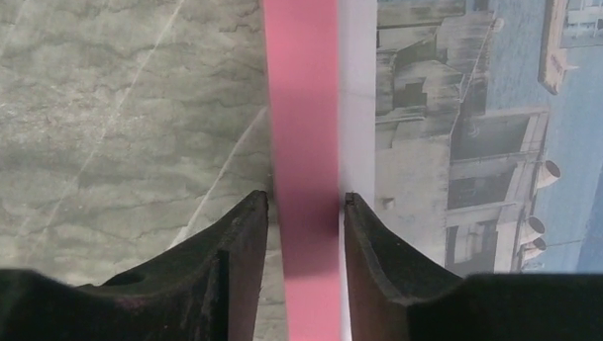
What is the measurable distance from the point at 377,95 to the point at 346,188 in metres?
0.035

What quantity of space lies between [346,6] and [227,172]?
0.069m

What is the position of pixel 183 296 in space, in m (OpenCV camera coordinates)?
(-0.017, 0.018, 0.062)

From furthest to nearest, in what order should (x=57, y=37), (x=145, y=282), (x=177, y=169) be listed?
(x=177, y=169) > (x=57, y=37) > (x=145, y=282)

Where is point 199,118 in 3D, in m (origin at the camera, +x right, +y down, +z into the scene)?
(-0.034, -0.018, 0.143)

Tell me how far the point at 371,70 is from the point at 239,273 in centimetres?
7.8

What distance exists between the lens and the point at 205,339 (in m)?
0.071

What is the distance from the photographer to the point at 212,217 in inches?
6.32

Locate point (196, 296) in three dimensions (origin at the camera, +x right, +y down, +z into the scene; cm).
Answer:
(-1.6, 1.9, 6.7)

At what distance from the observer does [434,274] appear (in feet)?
0.259

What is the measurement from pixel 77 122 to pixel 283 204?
70 mm

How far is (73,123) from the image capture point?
5.44 inches

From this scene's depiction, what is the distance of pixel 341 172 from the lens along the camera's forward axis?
15.2 cm

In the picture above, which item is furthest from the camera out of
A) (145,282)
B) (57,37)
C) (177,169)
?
(177,169)

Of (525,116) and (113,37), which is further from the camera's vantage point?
(525,116)

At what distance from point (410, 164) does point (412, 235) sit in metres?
0.030

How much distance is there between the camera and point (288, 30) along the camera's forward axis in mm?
119

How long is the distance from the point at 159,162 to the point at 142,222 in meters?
0.025

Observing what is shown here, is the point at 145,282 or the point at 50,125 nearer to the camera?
the point at 145,282

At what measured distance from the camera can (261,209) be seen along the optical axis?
0.129 m

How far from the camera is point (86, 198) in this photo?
150 millimetres

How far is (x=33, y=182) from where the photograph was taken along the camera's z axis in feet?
0.475

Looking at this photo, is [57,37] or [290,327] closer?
[57,37]
